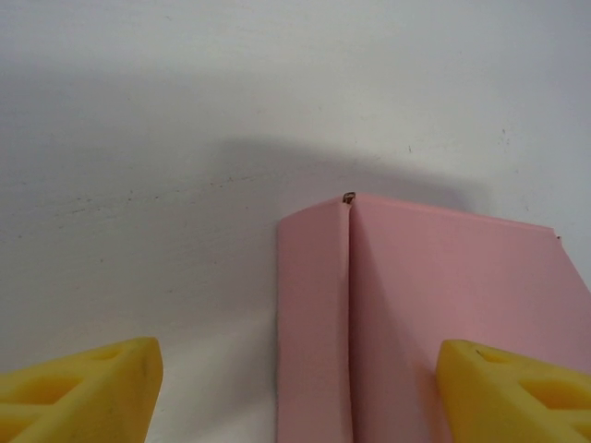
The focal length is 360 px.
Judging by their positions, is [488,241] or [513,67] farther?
[513,67]

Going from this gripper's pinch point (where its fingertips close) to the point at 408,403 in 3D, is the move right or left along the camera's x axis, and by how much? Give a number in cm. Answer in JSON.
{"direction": "right", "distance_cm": 2.6}

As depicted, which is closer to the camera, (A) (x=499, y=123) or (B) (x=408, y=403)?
(B) (x=408, y=403)

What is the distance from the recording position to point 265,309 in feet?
0.441

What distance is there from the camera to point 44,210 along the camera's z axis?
0.101 metres

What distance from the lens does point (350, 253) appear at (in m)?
0.107

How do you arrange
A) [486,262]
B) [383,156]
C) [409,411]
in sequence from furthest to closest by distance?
[383,156] → [486,262] → [409,411]

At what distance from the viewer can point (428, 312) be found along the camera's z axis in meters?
0.102

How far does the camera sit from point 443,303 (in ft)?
0.353

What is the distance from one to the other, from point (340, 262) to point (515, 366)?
0.158ft

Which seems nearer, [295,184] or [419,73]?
[295,184]

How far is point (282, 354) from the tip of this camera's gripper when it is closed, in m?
0.037

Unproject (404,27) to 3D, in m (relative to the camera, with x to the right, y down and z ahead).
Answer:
(0.064, -0.111, 0.205)

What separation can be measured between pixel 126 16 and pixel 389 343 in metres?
0.132

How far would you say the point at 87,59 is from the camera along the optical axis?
112 millimetres

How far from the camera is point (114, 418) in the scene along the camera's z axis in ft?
0.240

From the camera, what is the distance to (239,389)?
4.94 inches

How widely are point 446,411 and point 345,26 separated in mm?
170

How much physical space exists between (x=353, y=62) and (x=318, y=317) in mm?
130

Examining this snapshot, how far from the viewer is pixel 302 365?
0.113 metres

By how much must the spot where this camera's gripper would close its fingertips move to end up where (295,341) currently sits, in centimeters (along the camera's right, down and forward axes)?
(-0.1, 0.5, 2.5)

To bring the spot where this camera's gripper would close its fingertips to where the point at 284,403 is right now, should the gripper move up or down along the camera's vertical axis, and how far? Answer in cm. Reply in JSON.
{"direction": "down", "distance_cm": 2.8}

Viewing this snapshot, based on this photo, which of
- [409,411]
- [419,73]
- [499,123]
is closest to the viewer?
[409,411]

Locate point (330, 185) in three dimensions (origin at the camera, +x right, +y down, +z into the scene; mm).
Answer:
(17, -16, 160)

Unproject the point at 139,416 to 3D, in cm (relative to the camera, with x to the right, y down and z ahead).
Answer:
(-3.6, 4.6, 8.4)

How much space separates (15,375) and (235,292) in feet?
0.224

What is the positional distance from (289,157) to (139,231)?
66 mm
